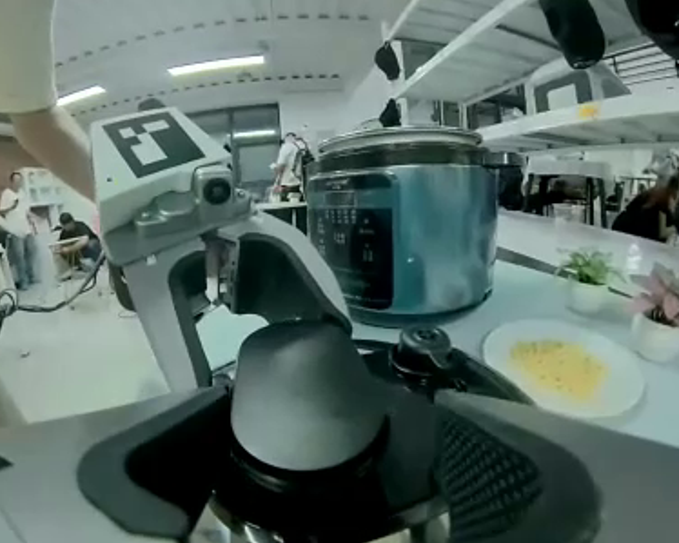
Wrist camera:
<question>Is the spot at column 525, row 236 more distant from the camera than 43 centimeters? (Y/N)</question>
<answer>Y</answer>
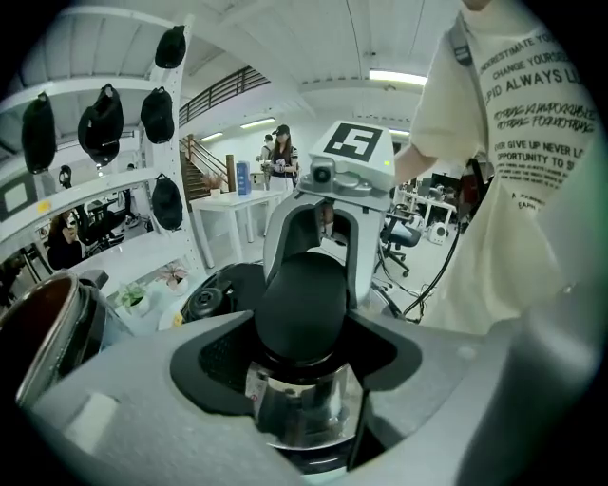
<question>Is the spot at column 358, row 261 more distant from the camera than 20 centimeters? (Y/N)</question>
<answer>N</answer>
